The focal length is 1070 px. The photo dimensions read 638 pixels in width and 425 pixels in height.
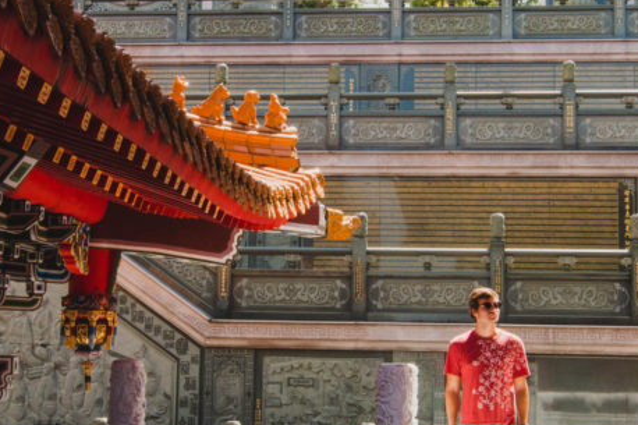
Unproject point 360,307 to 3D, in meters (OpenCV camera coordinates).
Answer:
(0.48, 1.11, 12.60)

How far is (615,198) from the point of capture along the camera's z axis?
15.4 m

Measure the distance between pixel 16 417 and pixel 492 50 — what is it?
915cm

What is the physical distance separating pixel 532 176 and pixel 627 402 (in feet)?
12.4

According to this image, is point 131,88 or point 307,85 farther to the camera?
point 307,85

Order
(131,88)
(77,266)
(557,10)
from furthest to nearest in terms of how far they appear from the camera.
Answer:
(557,10) > (77,266) > (131,88)

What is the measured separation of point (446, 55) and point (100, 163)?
13.1 m

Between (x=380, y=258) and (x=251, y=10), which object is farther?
(x=251, y=10)

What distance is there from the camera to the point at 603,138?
1480 centimetres

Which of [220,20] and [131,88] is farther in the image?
[220,20]

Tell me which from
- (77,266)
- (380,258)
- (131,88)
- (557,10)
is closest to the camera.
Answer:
(131,88)

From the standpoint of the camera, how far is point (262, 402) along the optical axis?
12681 millimetres

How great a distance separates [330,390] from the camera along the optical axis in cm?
1269

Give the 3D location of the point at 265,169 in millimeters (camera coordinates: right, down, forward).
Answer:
(-380, -306, 7551)

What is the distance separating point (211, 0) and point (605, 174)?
709 cm

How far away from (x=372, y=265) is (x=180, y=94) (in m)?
7.31

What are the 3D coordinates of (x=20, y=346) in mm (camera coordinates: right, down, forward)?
(-3680, 1646, 13069)

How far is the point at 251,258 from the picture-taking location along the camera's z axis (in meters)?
14.6

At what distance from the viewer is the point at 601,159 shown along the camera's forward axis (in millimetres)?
14727

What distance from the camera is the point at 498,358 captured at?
5.75m

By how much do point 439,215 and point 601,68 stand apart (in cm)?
385

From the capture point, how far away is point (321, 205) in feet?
30.1

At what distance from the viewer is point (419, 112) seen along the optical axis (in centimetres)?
1546
